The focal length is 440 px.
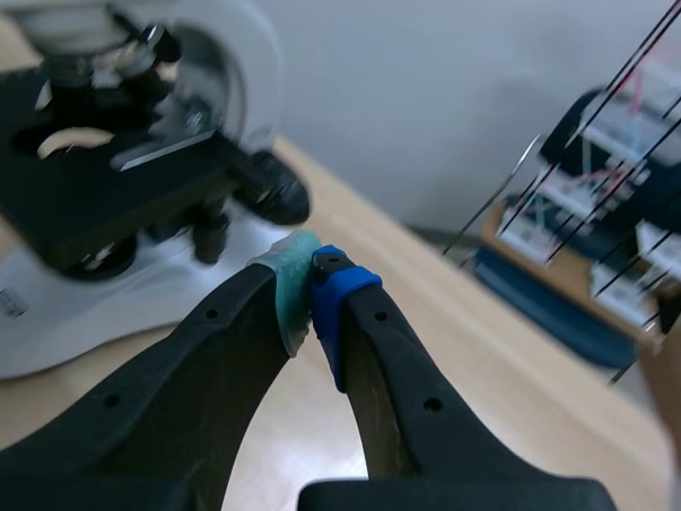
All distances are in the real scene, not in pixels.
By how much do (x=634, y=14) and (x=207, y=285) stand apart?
130.3 cm

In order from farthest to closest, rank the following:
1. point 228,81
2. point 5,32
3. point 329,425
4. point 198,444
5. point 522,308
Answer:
1. point 522,308
2. point 5,32
3. point 329,425
4. point 228,81
5. point 198,444

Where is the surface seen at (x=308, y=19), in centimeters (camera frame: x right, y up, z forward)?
(-7.7, 57.5, 107.1)

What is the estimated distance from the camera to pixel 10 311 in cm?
31.1

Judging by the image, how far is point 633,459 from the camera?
0.472m

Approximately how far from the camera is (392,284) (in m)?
0.523

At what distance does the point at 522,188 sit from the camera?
4.934ft

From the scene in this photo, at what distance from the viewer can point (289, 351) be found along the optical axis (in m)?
0.119

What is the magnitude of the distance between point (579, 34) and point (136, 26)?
128.1 centimetres

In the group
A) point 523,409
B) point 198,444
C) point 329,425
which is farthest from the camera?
point 523,409

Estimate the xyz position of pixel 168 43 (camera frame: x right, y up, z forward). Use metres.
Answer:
(-0.095, 0.117, 0.243)

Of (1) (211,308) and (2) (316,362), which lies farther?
(2) (316,362)

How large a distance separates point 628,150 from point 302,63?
808 mm

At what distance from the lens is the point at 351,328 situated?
93mm

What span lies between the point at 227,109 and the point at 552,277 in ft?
3.342

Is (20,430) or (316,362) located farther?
(316,362)

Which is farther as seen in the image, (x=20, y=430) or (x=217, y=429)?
(x=20, y=430)

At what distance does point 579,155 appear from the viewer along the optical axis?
42.35 inches

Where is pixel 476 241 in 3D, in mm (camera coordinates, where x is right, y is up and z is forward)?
(530, 55, 1718)

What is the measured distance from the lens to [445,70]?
121.6 cm

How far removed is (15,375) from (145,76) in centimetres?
23.8

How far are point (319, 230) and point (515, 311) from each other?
0.754 m

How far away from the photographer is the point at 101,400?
2.56 inches
